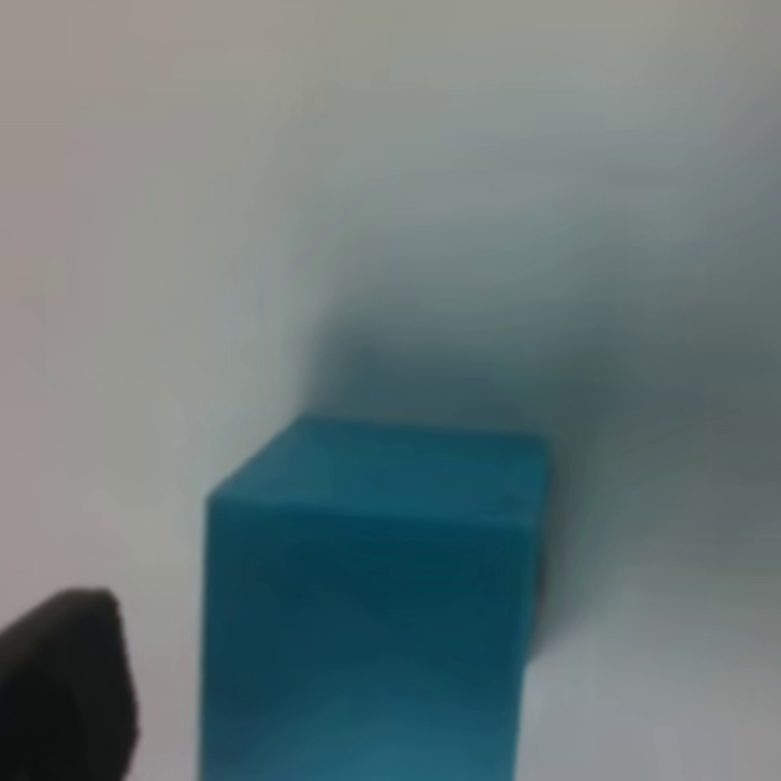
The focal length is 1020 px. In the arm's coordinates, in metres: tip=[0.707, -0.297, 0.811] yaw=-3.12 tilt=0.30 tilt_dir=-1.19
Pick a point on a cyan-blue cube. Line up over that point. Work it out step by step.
Cyan-blue cube: pixel (371, 597)
Going straight down, the gripper lands at: (522, 633)
Offset right in the picture ~ -0.018 m
Offset up in the picture ~ 0.004 m
Picture right, in the arm's axes = (cos(yaw), sin(yaw)) = (cos(-3.12), sin(-3.12)) = (-1.000, -0.022)
Picture up, in the arm's axes = (-sin(yaw), cos(yaw)) = (0.022, -1.000)
Move = offset right * picture right + offset up * picture up = -0.018 * (-1.000, -0.022) + 0.004 * (0.022, -1.000) = (0.018, -0.004) m
New position = tip + move = (0.707, -0.297) + (0.018, -0.004) = (0.725, -0.301) m
Distance to move = sqrt(0.018**2 + (-0.004)**2) = 0.018 m
Lined up to begin with (within 0.02 m)? 0.018 < 0.02, so yes
